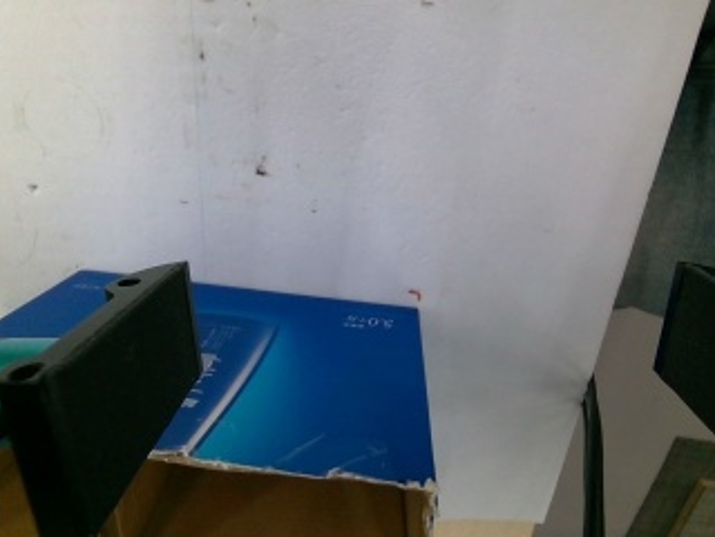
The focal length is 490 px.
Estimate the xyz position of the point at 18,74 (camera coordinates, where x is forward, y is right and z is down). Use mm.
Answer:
(310, -209, -119)

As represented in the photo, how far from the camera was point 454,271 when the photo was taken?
342 millimetres

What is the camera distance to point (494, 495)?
42.2cm

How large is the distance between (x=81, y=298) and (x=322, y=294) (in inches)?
6.12

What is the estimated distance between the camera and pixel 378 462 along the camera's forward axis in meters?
0.21

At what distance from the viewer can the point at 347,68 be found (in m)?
0.29

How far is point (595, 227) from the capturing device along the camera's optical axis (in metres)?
0.32

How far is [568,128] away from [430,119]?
8.8 cm

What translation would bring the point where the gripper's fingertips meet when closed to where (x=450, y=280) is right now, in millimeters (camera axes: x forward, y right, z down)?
(232, 51, 1)

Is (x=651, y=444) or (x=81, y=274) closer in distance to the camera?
(x=81, y=274)

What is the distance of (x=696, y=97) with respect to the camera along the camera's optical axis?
387 mm

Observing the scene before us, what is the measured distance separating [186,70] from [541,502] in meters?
0.44

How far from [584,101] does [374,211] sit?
149 mm

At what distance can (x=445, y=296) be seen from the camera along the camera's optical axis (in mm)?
350

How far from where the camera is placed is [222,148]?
31.9 cm

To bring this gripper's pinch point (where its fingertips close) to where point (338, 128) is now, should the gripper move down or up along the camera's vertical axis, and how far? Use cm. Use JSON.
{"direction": "up", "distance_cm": 9.6}

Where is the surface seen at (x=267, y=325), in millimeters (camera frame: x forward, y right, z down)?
(310, -57, 36)

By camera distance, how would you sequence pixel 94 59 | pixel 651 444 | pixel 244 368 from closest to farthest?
pixel 244 368 → pixel 94 59 → pixel 651 444

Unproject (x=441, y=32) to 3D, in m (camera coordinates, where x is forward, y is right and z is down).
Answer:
(0.284, 0.050, -0.140)

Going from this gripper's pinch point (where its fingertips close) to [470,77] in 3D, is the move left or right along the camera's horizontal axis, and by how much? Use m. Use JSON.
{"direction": "right", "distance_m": 0.053}

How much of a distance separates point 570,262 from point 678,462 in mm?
1292

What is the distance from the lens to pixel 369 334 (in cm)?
31.3

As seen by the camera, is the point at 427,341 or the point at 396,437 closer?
the point at 396,437

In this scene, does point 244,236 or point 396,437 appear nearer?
point 396,437

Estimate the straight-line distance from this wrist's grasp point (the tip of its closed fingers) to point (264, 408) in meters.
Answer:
0.15

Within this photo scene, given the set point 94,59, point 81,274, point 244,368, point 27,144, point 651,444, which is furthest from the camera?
point 651,444

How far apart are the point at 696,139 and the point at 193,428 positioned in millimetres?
429
